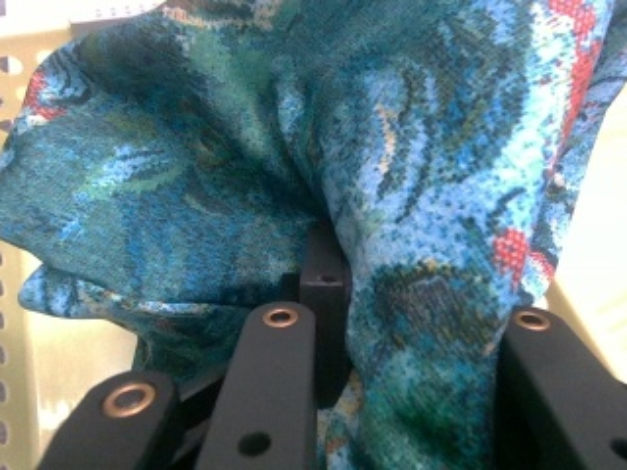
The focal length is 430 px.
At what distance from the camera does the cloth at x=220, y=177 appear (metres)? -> 0.101 metres
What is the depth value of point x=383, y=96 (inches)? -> 2.9 inches
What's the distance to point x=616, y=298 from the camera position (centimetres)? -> 23.1 centimetres
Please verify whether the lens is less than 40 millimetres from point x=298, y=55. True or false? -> false
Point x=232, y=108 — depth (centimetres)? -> 9.4 centimetres
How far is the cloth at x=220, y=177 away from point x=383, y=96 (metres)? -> 0.045 metres
